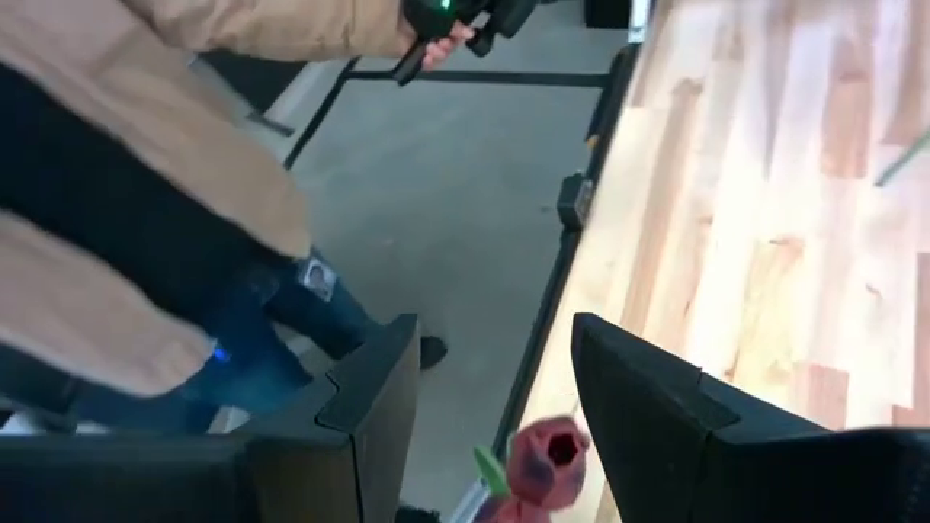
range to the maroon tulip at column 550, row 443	192 mm.
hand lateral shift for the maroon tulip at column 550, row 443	25 mm right.
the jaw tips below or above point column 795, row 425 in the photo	Above.
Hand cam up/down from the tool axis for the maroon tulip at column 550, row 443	Down.
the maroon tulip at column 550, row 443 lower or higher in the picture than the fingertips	Lower.
